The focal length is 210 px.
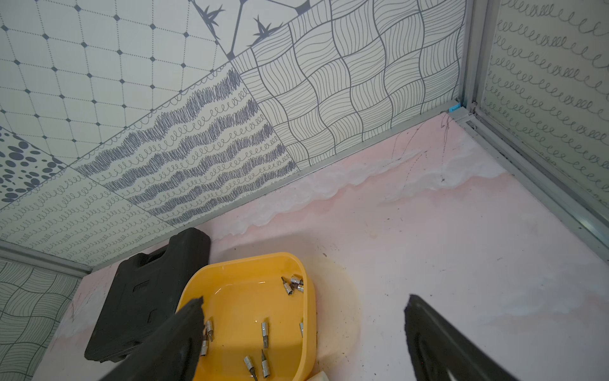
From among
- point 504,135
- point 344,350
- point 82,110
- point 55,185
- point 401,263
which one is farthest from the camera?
point 55,185

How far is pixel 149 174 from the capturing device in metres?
0.487

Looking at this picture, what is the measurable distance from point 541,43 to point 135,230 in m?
0.924

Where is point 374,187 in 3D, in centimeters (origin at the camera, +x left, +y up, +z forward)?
(-13.9, -0.2, 40.7)

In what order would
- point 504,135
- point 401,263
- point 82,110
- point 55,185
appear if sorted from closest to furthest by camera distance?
point 401,263 < point 82,110 < point 504,135 < point 55,185

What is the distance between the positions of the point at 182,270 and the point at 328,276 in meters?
0.284

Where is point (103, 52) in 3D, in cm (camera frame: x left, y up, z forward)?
(29.9, 18.8, 32.1)

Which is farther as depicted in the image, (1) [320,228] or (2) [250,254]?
(2) [250,254]

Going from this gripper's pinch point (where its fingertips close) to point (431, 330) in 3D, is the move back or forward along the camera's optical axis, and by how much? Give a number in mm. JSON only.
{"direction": "back", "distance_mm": 21}

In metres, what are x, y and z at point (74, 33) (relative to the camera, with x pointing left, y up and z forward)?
(0.323, 0.201, 0.301)

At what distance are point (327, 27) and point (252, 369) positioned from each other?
0.503 meters

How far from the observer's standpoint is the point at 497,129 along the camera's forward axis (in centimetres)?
41.0

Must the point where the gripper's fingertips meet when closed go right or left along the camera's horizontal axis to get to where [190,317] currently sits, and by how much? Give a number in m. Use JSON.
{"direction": "left", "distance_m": 0.045}

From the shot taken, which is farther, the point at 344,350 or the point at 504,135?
the point at 504,135

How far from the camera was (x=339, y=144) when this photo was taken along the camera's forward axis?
50.3 cm

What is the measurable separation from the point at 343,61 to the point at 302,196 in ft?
0.844

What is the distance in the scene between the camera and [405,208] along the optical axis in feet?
1.181

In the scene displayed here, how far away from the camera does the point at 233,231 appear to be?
505 millimetres

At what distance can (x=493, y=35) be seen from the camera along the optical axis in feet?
1.171

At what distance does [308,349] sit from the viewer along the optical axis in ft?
0.850

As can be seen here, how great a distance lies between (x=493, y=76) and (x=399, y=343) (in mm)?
452

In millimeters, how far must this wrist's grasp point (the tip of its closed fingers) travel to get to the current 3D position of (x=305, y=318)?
204

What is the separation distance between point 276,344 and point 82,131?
0.497 meters

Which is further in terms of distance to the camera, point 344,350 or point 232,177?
point 232,177

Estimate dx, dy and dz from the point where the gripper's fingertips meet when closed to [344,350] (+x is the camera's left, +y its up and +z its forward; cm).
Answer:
(-5.7, -15.7, 19.4)

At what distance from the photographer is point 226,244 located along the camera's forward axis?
0.493m

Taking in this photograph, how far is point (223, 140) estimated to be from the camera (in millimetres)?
451
